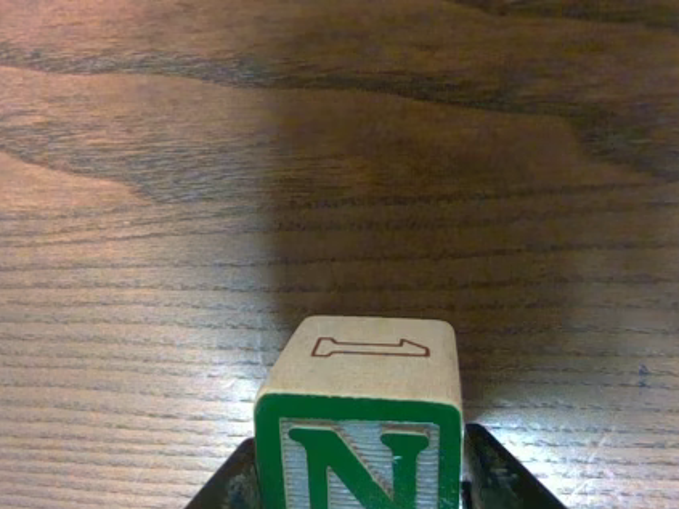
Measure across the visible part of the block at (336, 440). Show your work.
Real span ≈ 3.0 cm
Endpoints: (256, 438), (461, 445)
Apparent span = √((461 - 256)² + (445 - 438)²) = 205 px
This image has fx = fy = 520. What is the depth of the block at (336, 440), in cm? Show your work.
Distance = focal length × real span / apparent span = 520 × 3.0 / 205 = 7.6 cm
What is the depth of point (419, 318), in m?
0.099
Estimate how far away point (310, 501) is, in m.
0.079
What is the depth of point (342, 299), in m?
0.100
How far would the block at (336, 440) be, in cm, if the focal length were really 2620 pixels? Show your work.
Distance = focal length × real span / apparent span = 2620 × 3.0 / 205 = 38.3 cm
